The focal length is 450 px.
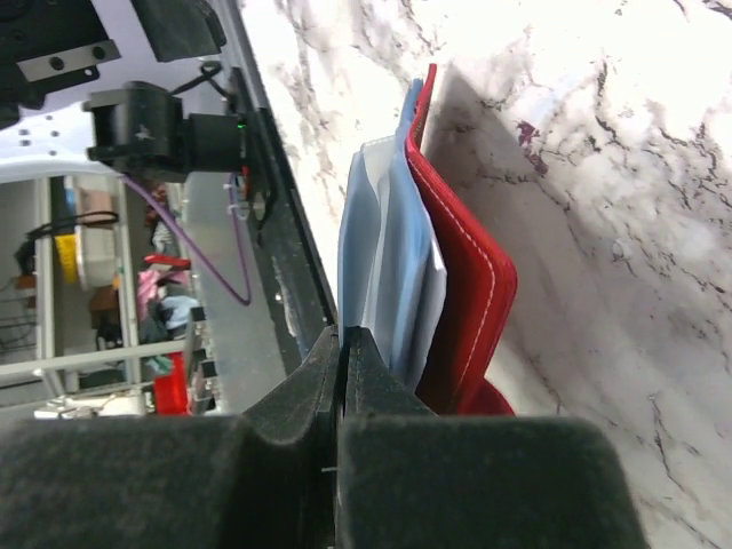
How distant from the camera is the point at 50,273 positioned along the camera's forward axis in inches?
80.07

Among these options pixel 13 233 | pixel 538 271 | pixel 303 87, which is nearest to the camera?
pixel 538 271

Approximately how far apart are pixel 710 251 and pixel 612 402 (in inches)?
2.43

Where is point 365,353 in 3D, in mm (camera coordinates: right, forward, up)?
(-1, 116, -20)

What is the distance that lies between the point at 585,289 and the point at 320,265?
10.01 inches

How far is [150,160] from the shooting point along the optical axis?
0.437m

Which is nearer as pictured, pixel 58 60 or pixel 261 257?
pixel 58 60

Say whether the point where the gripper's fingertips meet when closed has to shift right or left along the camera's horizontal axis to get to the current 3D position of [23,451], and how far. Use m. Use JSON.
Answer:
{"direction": "left", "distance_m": 0.019}

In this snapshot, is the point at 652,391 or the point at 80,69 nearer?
the point at 652,391

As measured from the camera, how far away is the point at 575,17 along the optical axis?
15.7 cm

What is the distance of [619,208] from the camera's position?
15.0cm

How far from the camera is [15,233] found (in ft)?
7.183

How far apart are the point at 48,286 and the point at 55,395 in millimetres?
502

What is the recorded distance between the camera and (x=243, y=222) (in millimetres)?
569

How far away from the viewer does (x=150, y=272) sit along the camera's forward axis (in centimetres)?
221.3

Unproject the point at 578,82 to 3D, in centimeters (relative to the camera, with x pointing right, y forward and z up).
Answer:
(7.5, 15.9, 7.0)

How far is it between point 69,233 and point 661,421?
8.329 feet

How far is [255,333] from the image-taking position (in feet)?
1.869

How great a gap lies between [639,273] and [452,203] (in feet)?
0.255

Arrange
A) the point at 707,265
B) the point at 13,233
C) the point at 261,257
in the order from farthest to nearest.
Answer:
the point at 13,233, the point at 261,257, the point at 707,265

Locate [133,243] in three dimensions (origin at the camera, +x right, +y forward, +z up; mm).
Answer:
(-1225, 2307, 180)

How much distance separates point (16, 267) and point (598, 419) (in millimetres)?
2607

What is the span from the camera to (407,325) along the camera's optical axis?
0.109m

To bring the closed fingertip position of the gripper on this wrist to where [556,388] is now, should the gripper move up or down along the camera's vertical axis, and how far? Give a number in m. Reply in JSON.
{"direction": "down", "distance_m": 0.025}

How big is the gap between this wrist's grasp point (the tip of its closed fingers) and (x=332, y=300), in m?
0.223

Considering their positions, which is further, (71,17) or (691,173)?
(71,17)

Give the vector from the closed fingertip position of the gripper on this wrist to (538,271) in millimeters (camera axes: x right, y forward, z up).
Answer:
(74, 33, 22)
